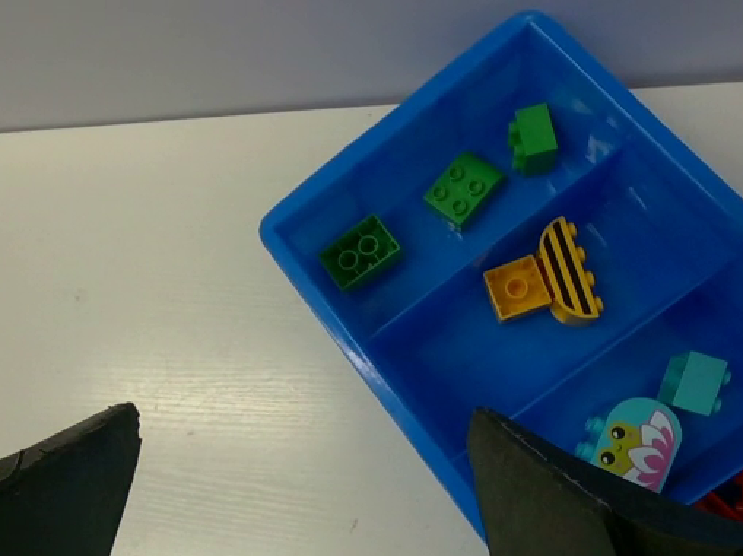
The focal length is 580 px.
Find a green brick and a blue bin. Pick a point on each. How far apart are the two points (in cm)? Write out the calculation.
Green brick: pixel (365, 251), depth: about 38.3 cm
Blue bin: pixel (680, 261), depth: about 33.7 cm
Offset across the image: about 18.4 cm
Depth offset = 38.3 - 33.7 = 4.6 cm
Distance = sqrt(offset across the image^2 + depth offset^2) = sqrt(18.4^2 + 4.6^2) = 19.0 cm
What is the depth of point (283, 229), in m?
0.337
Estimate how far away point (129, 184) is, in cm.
45.9
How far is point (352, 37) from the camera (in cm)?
35.3
